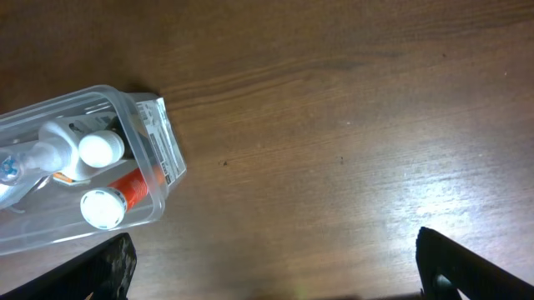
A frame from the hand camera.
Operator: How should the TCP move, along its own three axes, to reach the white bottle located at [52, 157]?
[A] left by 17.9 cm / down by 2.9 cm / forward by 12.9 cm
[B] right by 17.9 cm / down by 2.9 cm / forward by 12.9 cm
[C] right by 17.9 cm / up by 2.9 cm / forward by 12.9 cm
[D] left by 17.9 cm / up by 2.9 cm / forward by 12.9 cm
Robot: A
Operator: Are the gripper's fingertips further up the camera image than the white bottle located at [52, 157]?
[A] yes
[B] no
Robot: B
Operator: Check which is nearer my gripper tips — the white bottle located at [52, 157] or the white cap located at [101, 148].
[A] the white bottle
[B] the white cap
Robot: B
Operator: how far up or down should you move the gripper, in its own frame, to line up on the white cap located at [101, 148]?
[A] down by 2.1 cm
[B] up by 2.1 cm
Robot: A
